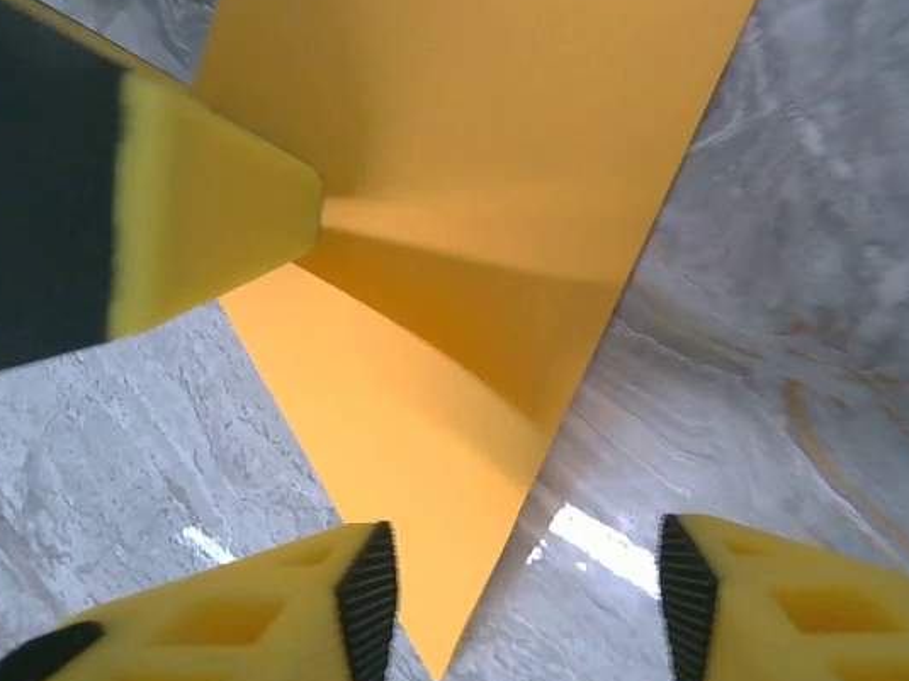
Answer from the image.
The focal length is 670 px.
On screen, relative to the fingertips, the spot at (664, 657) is lower.
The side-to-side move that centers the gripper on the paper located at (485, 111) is 8 millimeters left.
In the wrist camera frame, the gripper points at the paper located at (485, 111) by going up.
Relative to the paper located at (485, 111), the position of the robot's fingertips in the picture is lower.
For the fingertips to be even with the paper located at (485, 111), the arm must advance 75 millimeters.
